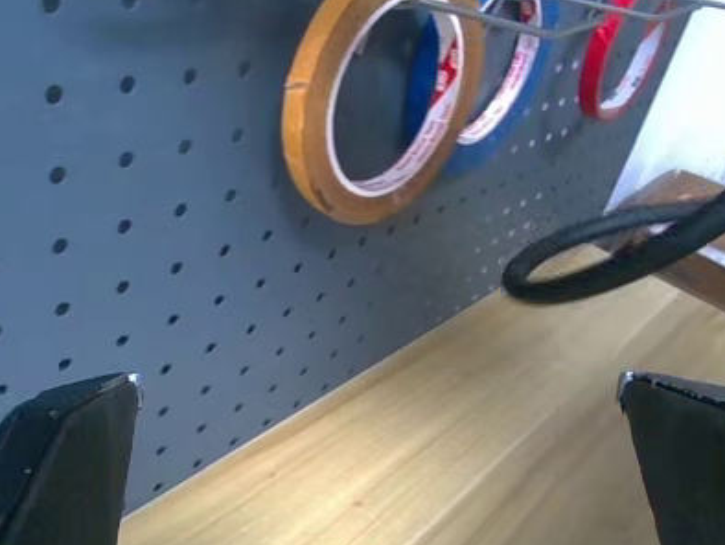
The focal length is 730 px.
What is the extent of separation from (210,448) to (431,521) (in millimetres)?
116

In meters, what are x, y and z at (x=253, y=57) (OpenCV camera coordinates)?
(-0.037, -0.071, 0.248)

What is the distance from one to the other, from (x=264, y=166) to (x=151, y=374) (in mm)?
93

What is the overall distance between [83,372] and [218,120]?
10.0 cm

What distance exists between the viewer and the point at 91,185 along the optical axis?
218 millimetres

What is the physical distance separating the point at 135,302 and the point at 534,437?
0.877 feet

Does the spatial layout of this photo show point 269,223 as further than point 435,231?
No

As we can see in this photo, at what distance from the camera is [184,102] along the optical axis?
23.3 centimetres

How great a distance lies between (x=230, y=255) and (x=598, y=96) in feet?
1.06

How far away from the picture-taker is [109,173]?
0.22 metres

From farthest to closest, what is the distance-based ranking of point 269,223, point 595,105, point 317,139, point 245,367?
point 595,105
point 245,367
point 269,223
point 317,139

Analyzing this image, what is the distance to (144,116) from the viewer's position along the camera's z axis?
0.22m

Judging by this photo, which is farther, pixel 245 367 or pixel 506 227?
pixel 506 227

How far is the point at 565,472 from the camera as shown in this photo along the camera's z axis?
1.353ft

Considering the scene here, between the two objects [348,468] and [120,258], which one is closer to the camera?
[120,258]

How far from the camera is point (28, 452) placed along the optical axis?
0.07 metres

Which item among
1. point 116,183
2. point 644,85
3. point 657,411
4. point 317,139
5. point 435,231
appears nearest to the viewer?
point 657,411

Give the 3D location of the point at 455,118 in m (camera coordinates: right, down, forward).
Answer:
(0.039, -0.064, 0.317)

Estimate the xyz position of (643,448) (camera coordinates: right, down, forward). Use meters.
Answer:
(0.040, 0.025, 0.103)

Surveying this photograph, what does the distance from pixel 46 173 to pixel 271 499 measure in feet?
0.66

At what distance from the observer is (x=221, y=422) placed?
13.44 inches

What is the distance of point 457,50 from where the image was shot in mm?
294

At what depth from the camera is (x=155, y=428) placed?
30.1 cm
